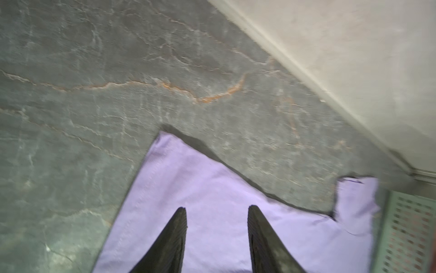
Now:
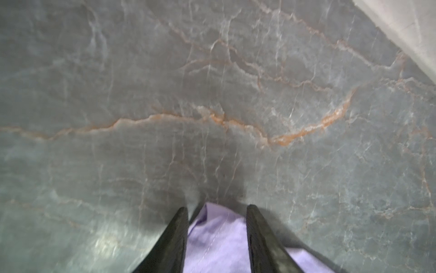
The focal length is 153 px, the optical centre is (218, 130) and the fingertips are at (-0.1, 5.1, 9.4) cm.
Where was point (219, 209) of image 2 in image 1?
[168, 135]
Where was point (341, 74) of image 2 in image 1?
[237, 66]
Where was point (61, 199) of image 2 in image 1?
[75, 125]
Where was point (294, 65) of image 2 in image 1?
[209, 59]
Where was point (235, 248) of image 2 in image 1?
[179, 158]
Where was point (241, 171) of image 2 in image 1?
[182, 116]
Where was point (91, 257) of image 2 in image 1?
[93, 160]
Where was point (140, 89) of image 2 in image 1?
[121, 67]
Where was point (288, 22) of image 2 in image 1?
[204, 36]
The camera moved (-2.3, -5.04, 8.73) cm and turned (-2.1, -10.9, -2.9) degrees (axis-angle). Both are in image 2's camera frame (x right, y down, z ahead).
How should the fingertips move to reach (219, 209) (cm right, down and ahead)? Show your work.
In image 1: (168, 135)
Lens distortion: small
Without the rotation = (168, 135) rotated by (2.1, 10.9, 2.9) degrees = (199, 128)
Parallax in y = 128 - 209 = -81 px
Pixels from centre = 128 - 130 = -2 px
Depth = (focal length * move down - pixels from centre * move ahead) / parallax = (153 * (-5.04) - (-2) * 8.73) / (-81) = (-771.12 - (-17.46)) / (-81) = -753.66 / (-81) = 9.3 cm
Right of the camera: about 0.1 cm
Down from the camera: about 4.6 cm
Offset = (right, down, depth) - fingertips = (0.1, 4.6, 9.3) - (-0.1, 5.1, 9.4) = (0.2, -0.5, -0.1) cm
Would closing now pinch that exact spot? yes
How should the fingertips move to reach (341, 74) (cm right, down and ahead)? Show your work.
In image 1: (237, 66)
Lens distortion: small
Without the rotation = (237, 66) rotated by (2.1, 10.9, 2.9) degrees = (272, 58)
Parallax in x = 272 - 341 = -69 px
Pixels from centre = 272 - 218 = 54 px
Depth = (focal length * move right - pixels from centre * move ahead) / parallax = (153 * (-2.3) - 54 * 8.73) / (-69) = (-351.9 - 471.42) / (-69) = -823.32 / (-69) = 11.9 cm
Right of the camera: about 9.7 cm
Down from the camera: about -4.0 cm
Offset = (right, down, depth) - fingertips = (9.7, -4.0, 11.9) - (-0.1, 5.1, 9.4) = (9.8, -9.1, 2.5) cm
Would closing now pinch that exact spot? no
